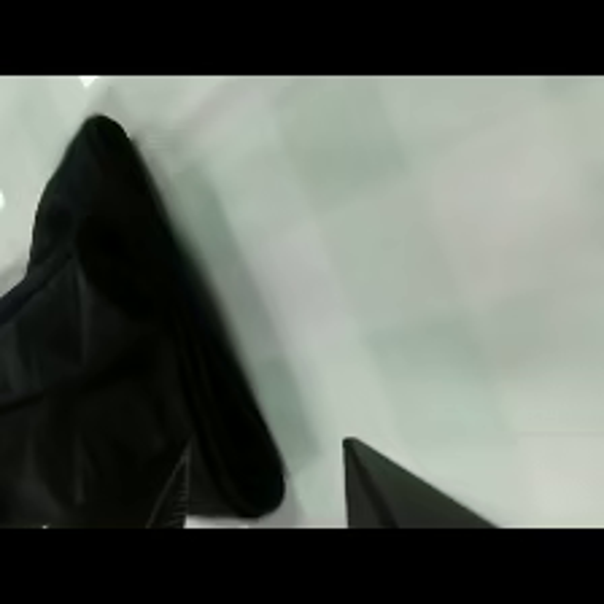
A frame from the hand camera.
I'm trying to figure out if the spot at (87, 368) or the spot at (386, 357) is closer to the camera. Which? The spot at (386, 357)
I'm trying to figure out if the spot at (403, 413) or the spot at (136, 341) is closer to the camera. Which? The spot at (403, 413)
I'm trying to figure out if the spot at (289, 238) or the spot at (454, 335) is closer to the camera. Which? The spot at (454, 335)
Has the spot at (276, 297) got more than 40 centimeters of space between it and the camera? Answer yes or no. No
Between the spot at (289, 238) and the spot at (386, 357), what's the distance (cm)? 5.7 centimeters
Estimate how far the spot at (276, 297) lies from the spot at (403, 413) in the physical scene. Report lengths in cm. 6.7 centimeters
